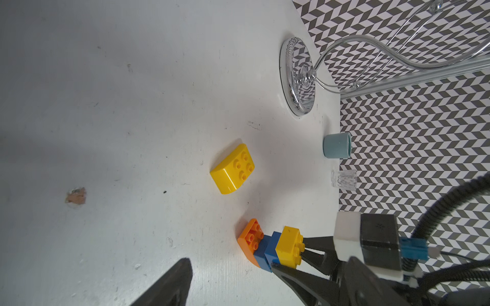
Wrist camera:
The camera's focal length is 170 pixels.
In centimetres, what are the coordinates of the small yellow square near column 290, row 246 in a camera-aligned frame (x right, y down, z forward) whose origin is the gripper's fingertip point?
[3.8, 4.3, 10.9]
